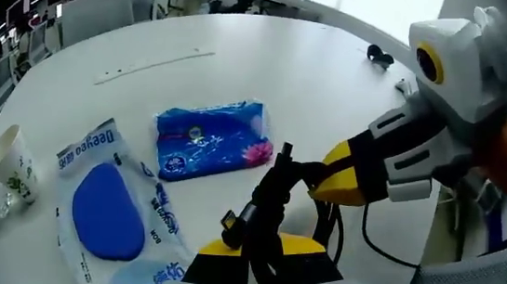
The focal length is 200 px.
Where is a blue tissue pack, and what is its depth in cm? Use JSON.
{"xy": [216, 139], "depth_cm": 22.3}
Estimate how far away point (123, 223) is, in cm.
13.9
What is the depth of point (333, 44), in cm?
77.6
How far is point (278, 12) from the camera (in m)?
2.047
